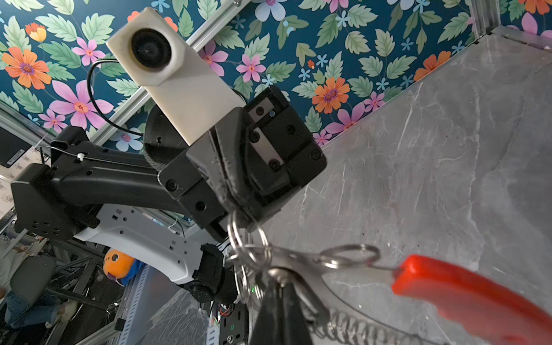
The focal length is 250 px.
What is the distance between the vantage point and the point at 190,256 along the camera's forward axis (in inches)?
18.74

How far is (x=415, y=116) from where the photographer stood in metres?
0.537

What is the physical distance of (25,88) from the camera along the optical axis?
570mm

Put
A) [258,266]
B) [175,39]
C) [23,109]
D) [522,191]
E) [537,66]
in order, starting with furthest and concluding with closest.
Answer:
[23,109]
[537,66]
[522,191]
[175,39]
[258,266]

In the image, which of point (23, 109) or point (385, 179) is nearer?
point (385, 179)

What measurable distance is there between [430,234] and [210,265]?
39.9 cm

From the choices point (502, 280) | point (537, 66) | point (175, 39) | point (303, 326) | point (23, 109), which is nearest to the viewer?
point (303, 326)

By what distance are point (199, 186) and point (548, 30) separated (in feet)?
2.256

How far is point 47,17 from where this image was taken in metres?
0.494

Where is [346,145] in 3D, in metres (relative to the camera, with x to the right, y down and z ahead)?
(0.180, -0.066, 0.622)

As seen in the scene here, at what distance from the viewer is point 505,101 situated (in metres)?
0.429

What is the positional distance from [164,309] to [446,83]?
890 millimetres

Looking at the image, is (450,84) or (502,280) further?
(450,84)

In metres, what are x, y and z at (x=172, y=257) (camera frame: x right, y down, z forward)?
(-0.180, 0.139, 0.446)

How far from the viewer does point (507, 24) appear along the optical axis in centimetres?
52.9

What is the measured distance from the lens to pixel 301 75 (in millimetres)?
624

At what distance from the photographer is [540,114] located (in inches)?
15.13

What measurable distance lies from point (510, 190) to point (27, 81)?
38.01 inches

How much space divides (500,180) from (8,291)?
3028mm

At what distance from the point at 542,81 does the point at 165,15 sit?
72.3 centimetres

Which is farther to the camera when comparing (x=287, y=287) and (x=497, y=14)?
(x=497, y=14)

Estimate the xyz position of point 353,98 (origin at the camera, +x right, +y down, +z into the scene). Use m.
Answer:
(0.216, -0.194, 0.677)

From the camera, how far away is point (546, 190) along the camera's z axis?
33.3 cm
